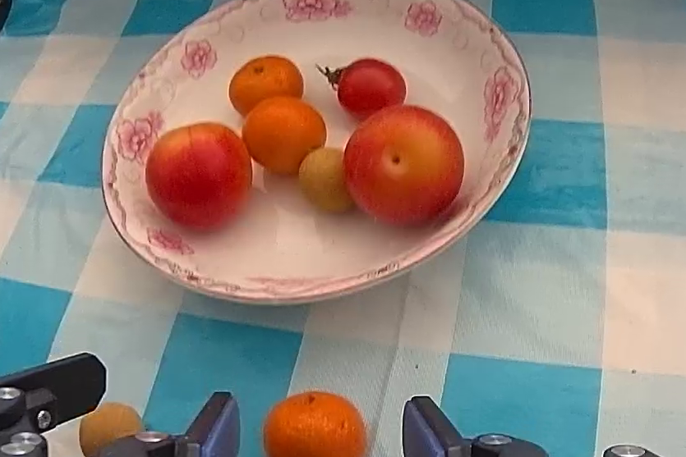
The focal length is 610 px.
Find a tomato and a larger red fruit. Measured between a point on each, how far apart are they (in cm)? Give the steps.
Tomato: pixel (369, 84), depth ≈ 25.3 cm
Larger red fruit: pixel (401, 157), depth ≈ 20.5 cm
Difference across the image ≈ 4.2 cm
Depth difference = 25.3 - 20.5 = 4.8 cm
Straight-line distance = sqrt(difference across the image^2 + depth difference^2) = sqrt(4.2^2 + 4.8^2) = 6.4 cm
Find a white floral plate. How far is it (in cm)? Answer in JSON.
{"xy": [282, 254], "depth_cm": 24.5}
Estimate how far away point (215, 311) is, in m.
0.250
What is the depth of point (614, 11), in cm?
27.4
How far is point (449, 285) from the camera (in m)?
0.230
